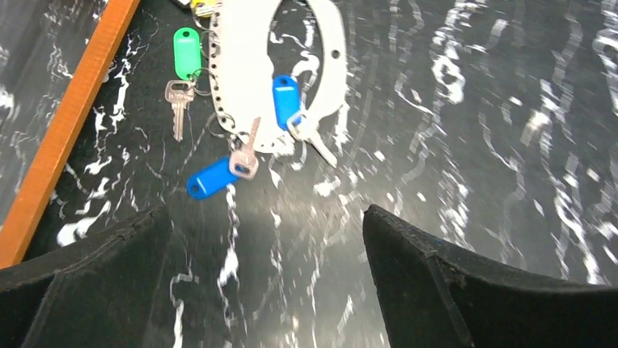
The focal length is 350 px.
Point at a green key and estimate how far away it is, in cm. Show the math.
Pixel: (185, 37)
Endpoints: (174, 54), (200, 52)
Size in pixels = √((200 - 174)² + (54 - 52)²) = 26 px
Actual size ≈ 2.2 cm
Depth = focal length × actual size / size in pixels = 350 × 2.2 / 26 = 29.6 cm
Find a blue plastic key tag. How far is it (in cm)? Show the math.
Pixel: (209, 180)
Endpoints: (189, 193), (229, 169)
Size in pixels = √((229 - 189)² + (193 - 169)²) = 47 px
Actual size ≈ 3.8 cm
Depth = focal length × actual size / size in pixels = 350 × 3.8 / 47 = 28.3 cm
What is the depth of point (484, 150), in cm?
30.0
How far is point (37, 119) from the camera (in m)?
0.29
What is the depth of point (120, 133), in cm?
29.2
